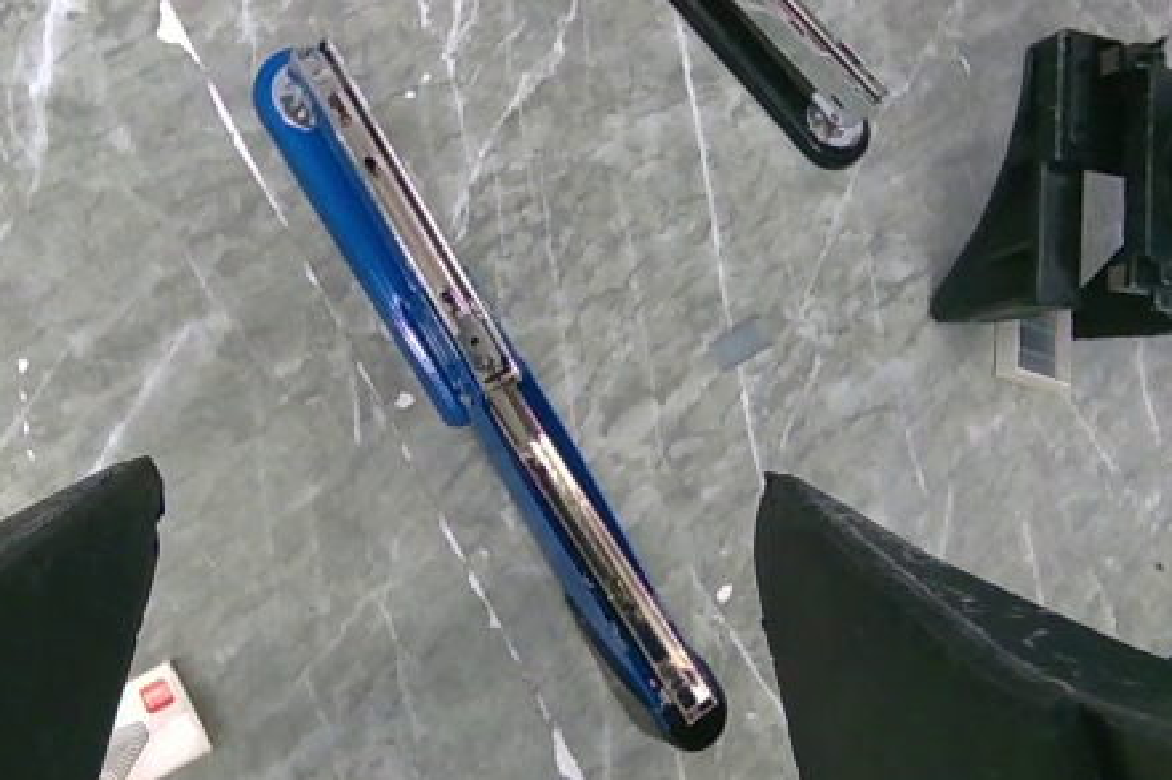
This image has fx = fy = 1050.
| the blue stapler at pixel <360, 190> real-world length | 290 mm |
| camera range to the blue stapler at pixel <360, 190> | 368 mm |
